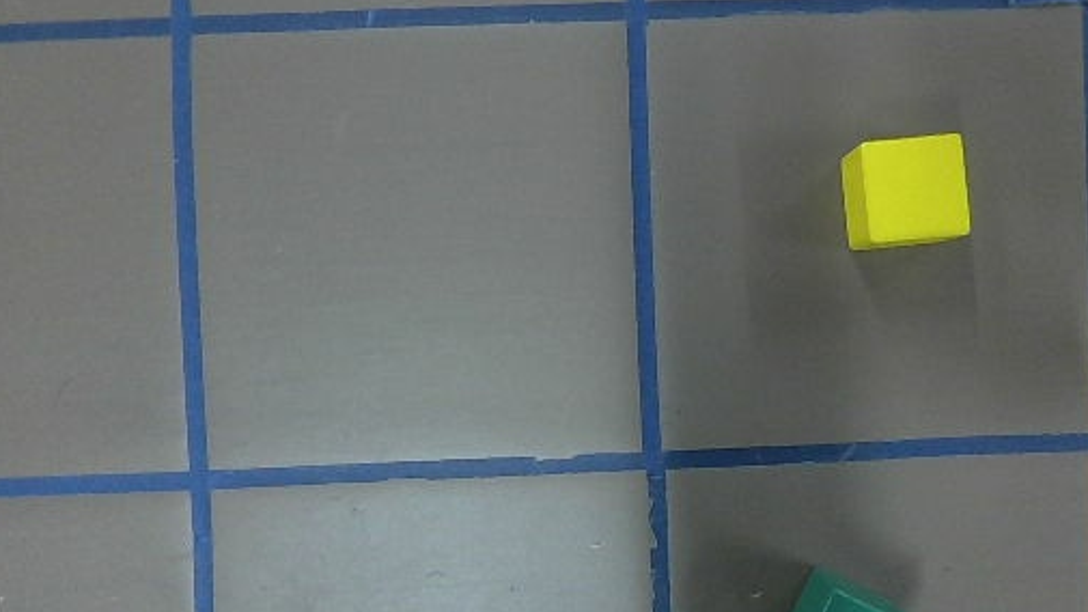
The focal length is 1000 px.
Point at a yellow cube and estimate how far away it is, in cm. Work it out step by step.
Pixel: (903, 182)
Edges: (846, 197), (966, 185)
Size in pixels = √((966 − 846)² + (197 − 185)²) = 121 px
True size ≈ 5.7 cm
Distance = focal length × true size ÷ size in pixels = 1000 × 5.7 ÷ 121 = 47.1 cm
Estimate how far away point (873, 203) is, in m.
0.482
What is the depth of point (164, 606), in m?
0.523
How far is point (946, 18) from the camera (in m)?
0.533
